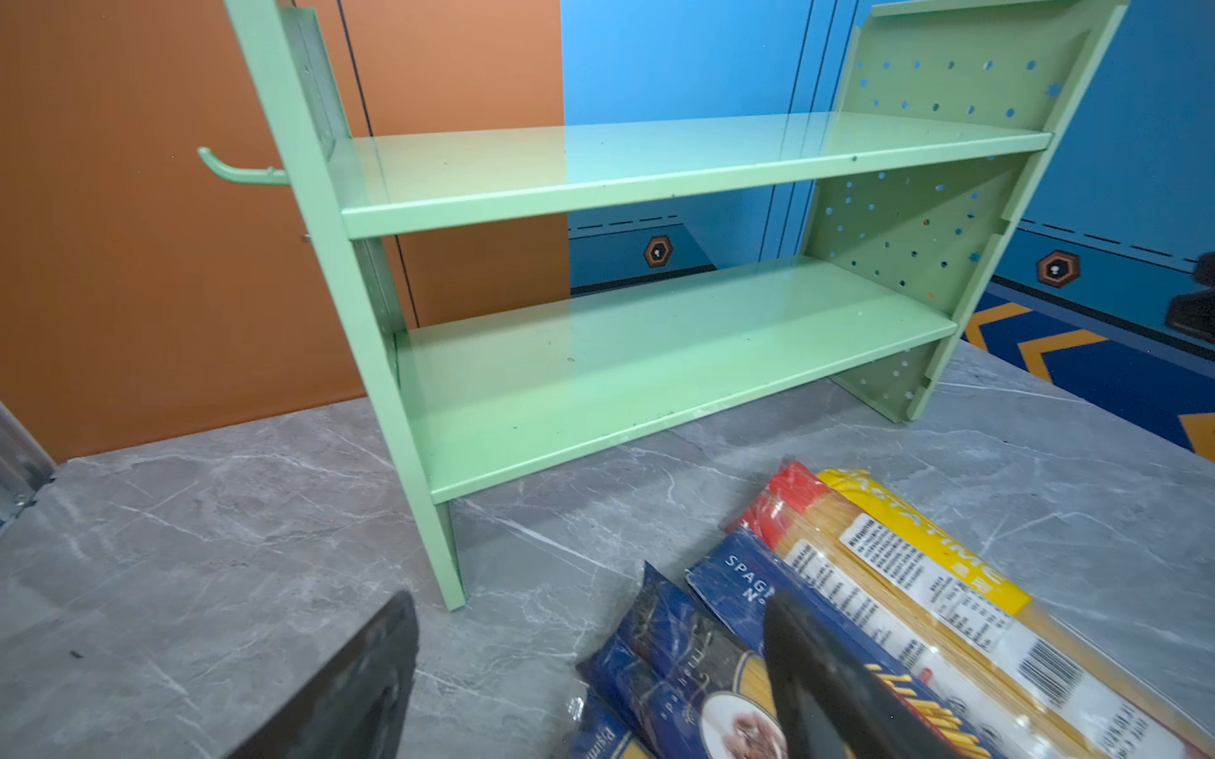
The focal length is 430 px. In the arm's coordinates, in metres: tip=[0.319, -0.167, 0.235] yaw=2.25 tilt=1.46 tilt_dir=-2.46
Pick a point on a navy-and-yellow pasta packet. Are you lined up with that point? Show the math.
Navy-and-yellow pasta packet: at (736, 578)
Going straight down, the gripper lands: below the image
Error right in the image ≈ 0.111 m
Error up in the image ≈ 0.128 m
Image right, in the arm's axes = (cos(yaw), sin(yaw)) = (cos(2.25), sin(2.25)) = (-0.628, 0.778)
Image up, in the arm's axes = (-sin(yaw), cos(yaw)) = (-0.778, -0.628)
Move = error right × image right + error up × image up = 0.111 × (-0.628, 0.778) + 0.128 × (-0.778, -0.628) = (-0.169, 0.006) m
Target = tip + move = (0.319, -0.167) + (-0.169, 0.006) = (0.150, -0.161) m
Length of the move = √((-0.169)² + 0.006²) = 0.169 m
Lined up (within 0.02 m)? 0.169 ≥ 0.02, so no
